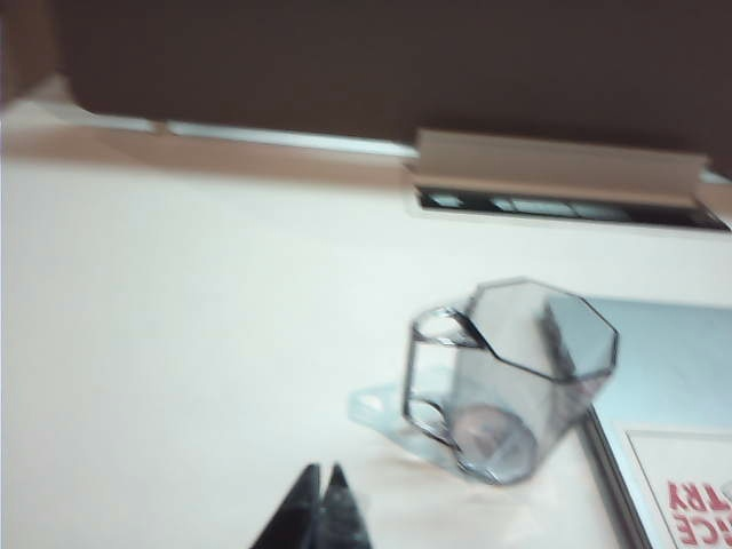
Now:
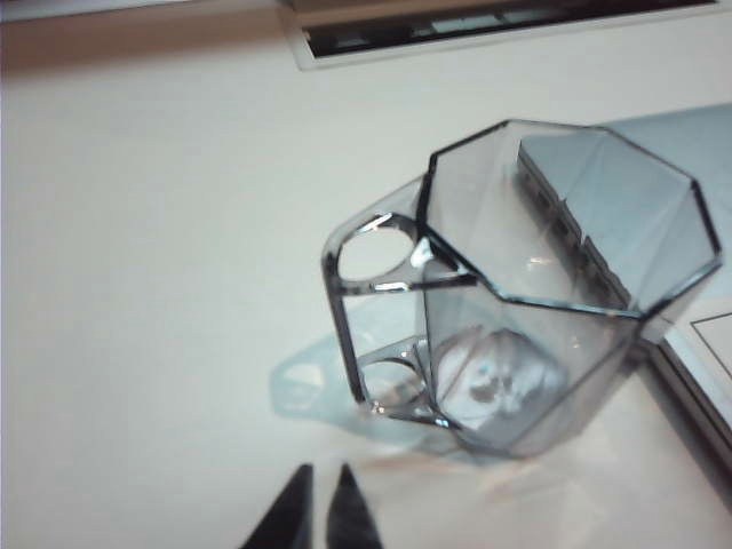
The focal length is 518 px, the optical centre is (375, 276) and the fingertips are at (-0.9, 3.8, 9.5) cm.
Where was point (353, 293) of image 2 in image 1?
[423, 343]
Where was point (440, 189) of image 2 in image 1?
[483, 306]
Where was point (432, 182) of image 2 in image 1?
[479, 301]
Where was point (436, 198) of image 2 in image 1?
[478, 309]
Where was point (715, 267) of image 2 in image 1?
[609, 371]
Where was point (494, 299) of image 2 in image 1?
[491, 356]
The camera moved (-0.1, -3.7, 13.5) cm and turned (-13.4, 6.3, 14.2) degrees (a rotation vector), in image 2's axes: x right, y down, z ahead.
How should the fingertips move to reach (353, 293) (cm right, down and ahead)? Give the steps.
Match in image 1: (423, 343)
Lens distortion: small
Without the rotation = (423, 343) rotated by (13.4, -6.3, -14.2) degrees = (366, 216)
Shift in y = 216 - 293 = -77 px
Pixels from centre = 216 - 276 = -60 px
Depth = (focal length * move down - pixels from centre * move ahead) / shift = (518 * (-3.7) - (-60) * 13.5) / (-77) = (-1916.6 - (-810)) / (-77) = -1106.6 / (-77) = 14.4 cm
Right of the camera = (x - centre x) * depth / focal length = (353 - 375) * 14.4 / 518 = -0.6 cm
Down from the camera = (y - centre y) * depth / focal length = (293 - 276) * 14.4 / 518 = 0.5 cm
Offset = (right, down, depth) - fingertips = (-0.6, 0.5, 14.4) - (-0.9, 3.8, 9.5) = (0.3, -3.3, 4.9) cm
Between the fingers? no
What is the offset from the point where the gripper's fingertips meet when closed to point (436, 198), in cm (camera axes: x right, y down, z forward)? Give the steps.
Match in image 1: (478, 309)
Lens distortion: small
Without the rotation = (478, 309) rotated by (13.4, -6.3, -14.2) degrees = (411, 169)
Shift in y = 169 - 198 = -29 px
Pixels from centre = 169 - 276 = -107 px
Depth = (focal length * move down - pixels from centre * move ahead) / shift = (518 * (-3.7) - (-107) * 13.5) / (-29) = (-1916.6 - (-1444.5)) / (-29) = -472.1 / (-29) = 16.3 cm
Right of the camera = (x - centre x) * depth / focal length = (436 - 375) * 16.3 / 518 = 1.9 cm
Down from the camera = (y - centre y) * depth / focal length = (198 - 276) * 16.3 / 518 = -2.5 cm
Offset = (right, down, depth) - fingertips = (1.9, -2.5, 16.3) - (-0.9, 3.8, 9.5) = (2.8, -6.3, 6.8) cm
Between the fingers? no
